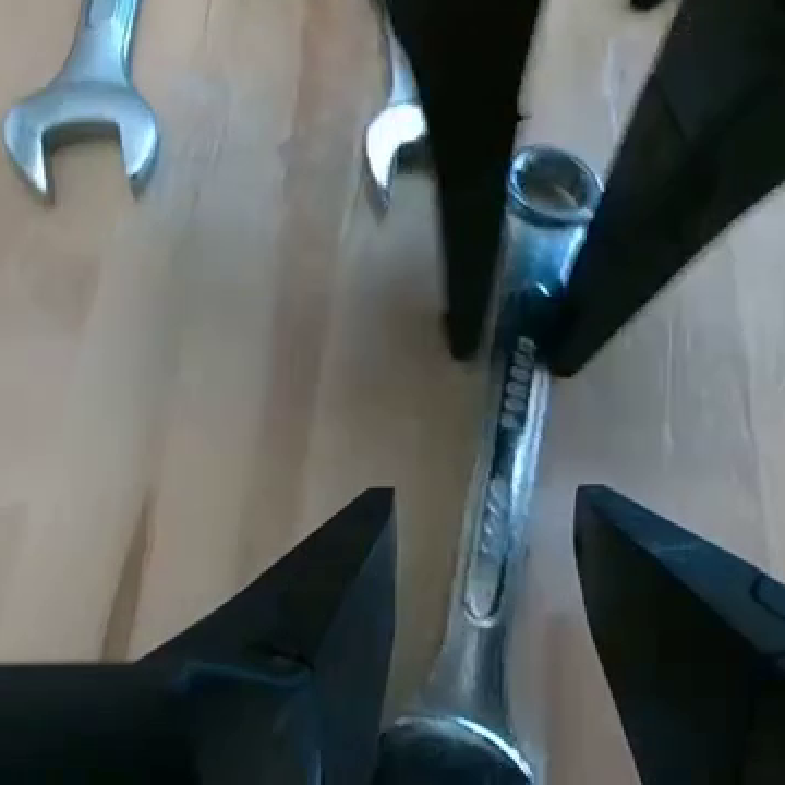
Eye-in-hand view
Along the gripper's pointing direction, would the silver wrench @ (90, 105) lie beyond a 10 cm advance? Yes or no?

No.

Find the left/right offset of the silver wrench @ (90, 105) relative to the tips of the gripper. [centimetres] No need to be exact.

I'd say 8 cm left.

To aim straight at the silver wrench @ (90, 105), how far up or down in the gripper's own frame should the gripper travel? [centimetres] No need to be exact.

Just 6 cm up.

